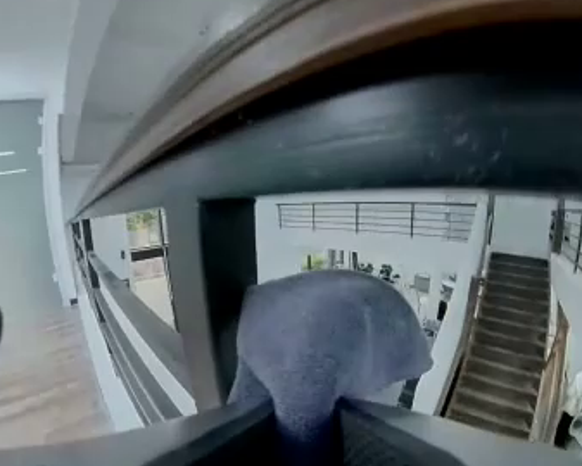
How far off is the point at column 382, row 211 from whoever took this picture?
268.8 inches.
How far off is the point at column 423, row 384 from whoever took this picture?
77.6 inches.
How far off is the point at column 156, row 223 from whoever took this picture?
284.9 inches.
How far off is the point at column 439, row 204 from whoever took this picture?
227.8 inches.
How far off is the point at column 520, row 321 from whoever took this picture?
131.7 inches.
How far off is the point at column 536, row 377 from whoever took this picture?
101.5 inches.
